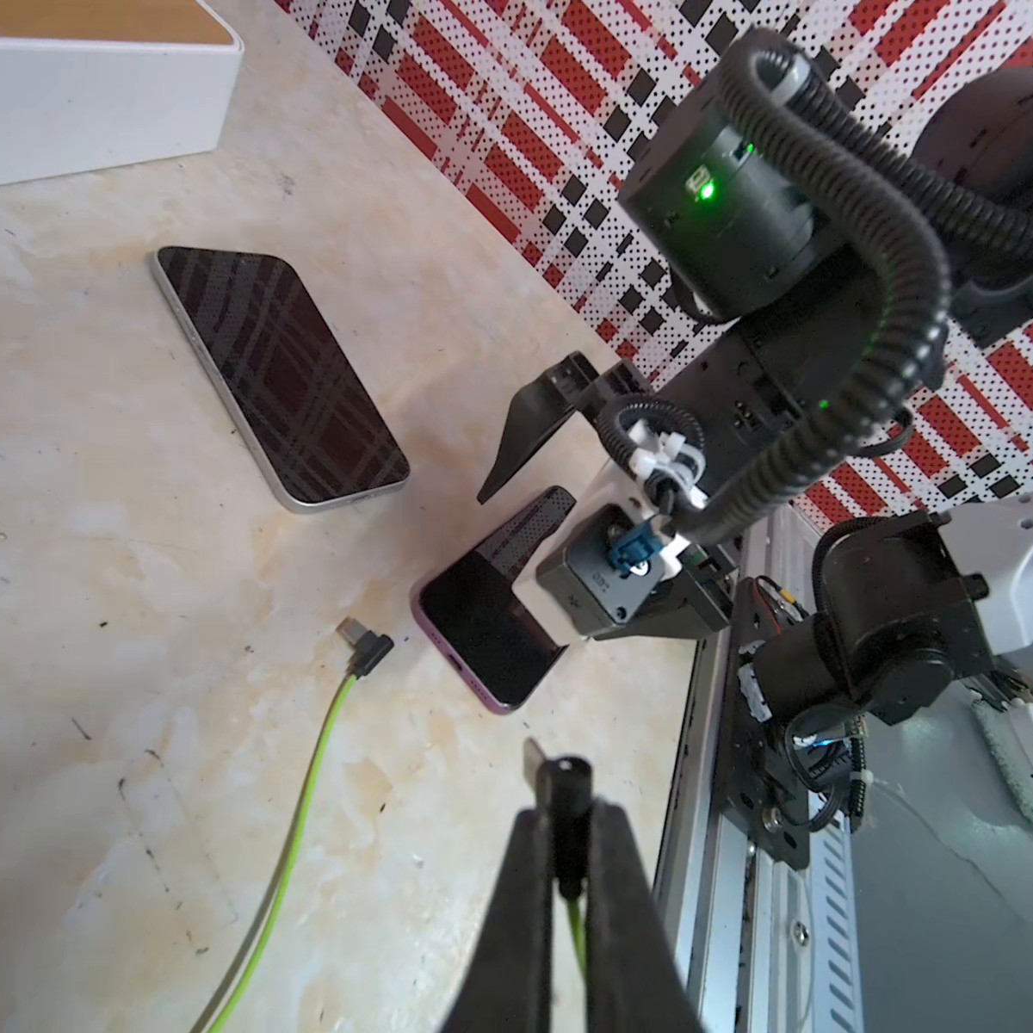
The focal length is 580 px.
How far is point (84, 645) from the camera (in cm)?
18.8
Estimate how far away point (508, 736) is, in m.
0.269
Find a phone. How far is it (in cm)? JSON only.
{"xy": [307, 417], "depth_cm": 28.6}
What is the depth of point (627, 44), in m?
0.515
